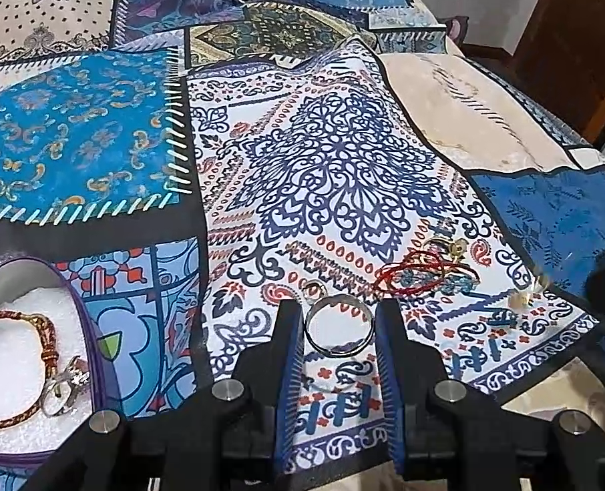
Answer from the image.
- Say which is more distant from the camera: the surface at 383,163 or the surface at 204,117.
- the surface at 204,117
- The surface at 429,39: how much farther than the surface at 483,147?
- roughly 274mm
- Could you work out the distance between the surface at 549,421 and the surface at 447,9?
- roughly 2085mm
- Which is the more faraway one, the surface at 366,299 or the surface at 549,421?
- the surface at 366,299
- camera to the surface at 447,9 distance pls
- roughly 1660mm
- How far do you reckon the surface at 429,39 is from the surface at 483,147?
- roughly 374mm
